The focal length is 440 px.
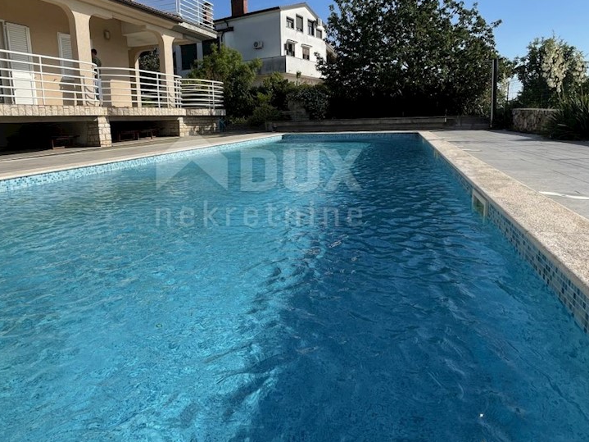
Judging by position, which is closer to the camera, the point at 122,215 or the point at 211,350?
the point at 211,350

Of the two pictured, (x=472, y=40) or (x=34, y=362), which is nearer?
(x=34, y=362)

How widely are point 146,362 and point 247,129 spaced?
1976cm

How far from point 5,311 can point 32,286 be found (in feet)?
1.41

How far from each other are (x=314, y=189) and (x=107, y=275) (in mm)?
4496

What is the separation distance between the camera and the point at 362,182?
8.27m

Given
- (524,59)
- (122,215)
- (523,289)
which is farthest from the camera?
(524,59)

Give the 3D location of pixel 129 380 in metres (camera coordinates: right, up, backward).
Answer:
(-0.92, -0.87, -2.49)

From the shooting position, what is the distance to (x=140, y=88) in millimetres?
15285

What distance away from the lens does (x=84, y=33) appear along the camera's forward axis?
40.0 feet

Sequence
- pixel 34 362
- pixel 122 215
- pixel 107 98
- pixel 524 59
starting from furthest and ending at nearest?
pixel 524 59 → pixel 107 98 → pixel 122 215 → pixel 34 362

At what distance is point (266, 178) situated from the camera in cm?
893

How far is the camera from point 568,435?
2.12 meters

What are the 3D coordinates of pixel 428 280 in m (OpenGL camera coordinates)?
(1.06, -0.45, -3.73)

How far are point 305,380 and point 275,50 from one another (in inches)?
1154

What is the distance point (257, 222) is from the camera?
18.1 ft

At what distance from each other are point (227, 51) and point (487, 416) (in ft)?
74.0

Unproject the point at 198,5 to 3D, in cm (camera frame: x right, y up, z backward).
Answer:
(-410, 918, -1775)

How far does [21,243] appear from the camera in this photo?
183 inches

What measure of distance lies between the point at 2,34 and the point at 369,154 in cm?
1088

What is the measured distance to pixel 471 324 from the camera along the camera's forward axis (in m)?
3.04

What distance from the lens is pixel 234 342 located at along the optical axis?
2.90m
